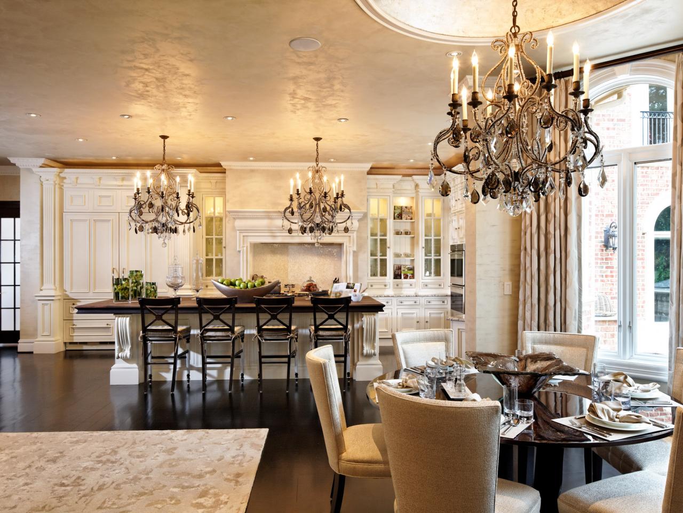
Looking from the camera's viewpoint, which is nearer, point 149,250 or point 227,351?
point 227,351

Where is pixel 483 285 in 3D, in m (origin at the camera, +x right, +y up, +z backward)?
(1.17, -0.24, -4.03)

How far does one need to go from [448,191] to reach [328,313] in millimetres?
3088

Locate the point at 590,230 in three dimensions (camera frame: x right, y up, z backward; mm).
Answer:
(2094, 218, -4109)

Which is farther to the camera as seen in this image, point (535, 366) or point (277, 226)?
point (277, 226)

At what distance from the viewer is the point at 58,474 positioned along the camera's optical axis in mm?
3164

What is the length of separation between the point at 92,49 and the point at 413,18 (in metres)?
2.29

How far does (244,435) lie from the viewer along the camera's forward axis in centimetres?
387

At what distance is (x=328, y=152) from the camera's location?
7000 mm

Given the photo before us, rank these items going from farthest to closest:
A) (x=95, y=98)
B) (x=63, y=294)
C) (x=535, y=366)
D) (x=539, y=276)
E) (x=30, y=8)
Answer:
(x=63, y=294)
(x=95, y=98)
(x=539, y=276)
(x=30, y=8)
(x=535, y=366)

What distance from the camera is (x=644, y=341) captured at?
154 inches

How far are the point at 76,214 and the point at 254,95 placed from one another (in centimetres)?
477

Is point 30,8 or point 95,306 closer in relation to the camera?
point 30,8

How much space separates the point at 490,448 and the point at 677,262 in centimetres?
256

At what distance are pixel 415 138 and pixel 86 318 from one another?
578 cm

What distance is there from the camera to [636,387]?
7.97ft

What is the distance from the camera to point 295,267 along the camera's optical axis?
8.29 meters

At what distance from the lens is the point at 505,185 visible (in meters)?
2.22

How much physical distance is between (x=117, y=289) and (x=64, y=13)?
3354 mm

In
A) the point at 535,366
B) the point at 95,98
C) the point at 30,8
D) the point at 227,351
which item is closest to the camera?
the point at 535,366

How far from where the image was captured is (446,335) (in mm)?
3463

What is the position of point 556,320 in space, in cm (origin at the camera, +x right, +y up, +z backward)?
(168, -50, -381)

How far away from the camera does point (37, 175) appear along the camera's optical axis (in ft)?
24.9
